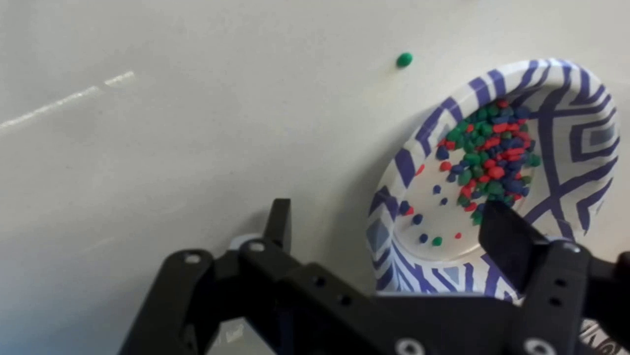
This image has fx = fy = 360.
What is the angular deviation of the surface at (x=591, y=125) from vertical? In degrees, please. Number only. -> 27
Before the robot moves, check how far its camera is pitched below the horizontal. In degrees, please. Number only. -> 58
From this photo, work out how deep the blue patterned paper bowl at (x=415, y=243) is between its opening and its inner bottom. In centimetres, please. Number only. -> 3.4
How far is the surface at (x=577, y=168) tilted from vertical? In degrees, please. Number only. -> 27
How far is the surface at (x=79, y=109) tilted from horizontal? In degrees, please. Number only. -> 0
